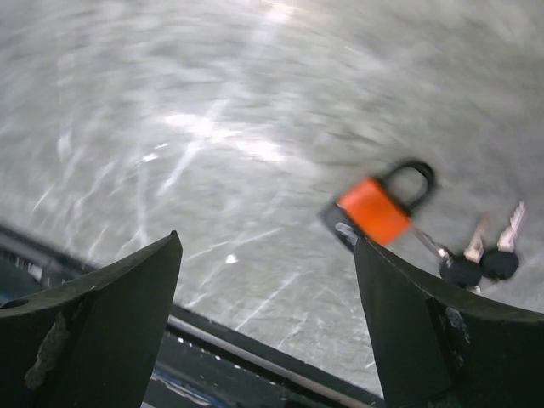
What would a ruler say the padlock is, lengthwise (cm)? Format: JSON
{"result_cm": 7.4}

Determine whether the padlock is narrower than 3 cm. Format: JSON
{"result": false}

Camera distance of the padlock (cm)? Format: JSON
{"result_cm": 21.3}

